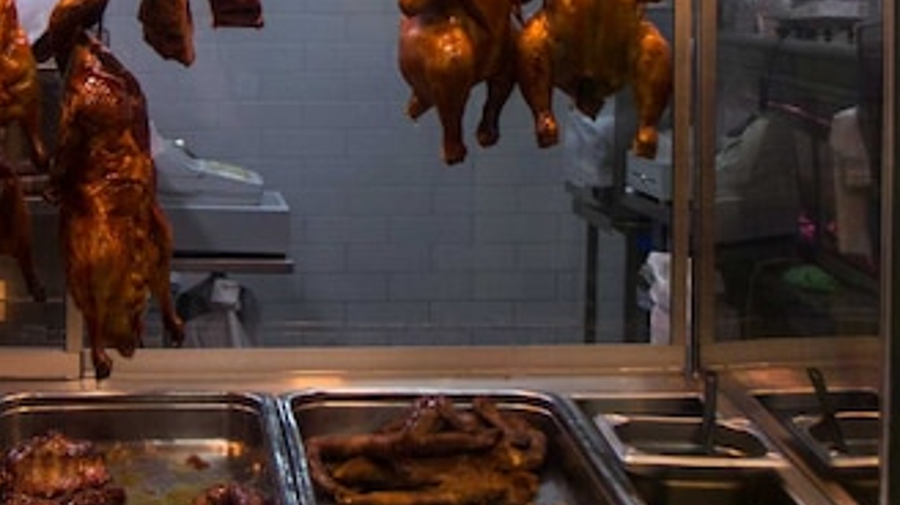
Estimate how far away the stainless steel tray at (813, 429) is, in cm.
255.1
